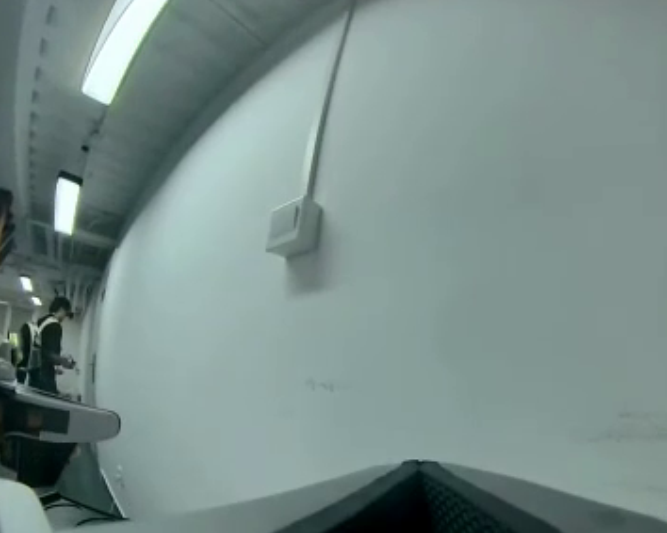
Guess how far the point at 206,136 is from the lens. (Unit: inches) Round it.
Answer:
54 in.
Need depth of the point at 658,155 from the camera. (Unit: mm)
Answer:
189 mm.
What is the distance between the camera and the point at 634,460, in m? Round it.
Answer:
0.12 m.
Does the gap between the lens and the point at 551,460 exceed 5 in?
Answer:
Yes.
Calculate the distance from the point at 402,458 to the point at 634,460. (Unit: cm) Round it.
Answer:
26 cm.
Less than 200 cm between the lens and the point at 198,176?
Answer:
Yes.
